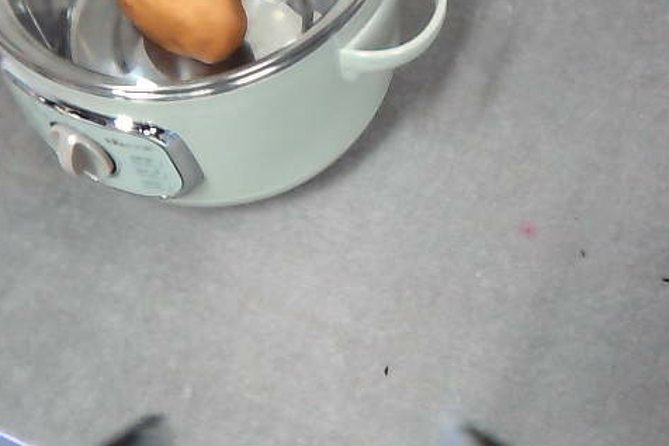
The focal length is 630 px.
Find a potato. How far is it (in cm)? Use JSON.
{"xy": [190, 13], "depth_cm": 36.2}
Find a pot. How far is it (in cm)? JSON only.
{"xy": [138, 118], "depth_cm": 32.2}
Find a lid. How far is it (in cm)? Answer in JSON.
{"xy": [59, 21], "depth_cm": 40.9}
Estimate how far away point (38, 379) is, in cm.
40.8
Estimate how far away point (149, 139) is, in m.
0.331
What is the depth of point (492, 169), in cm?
43.3
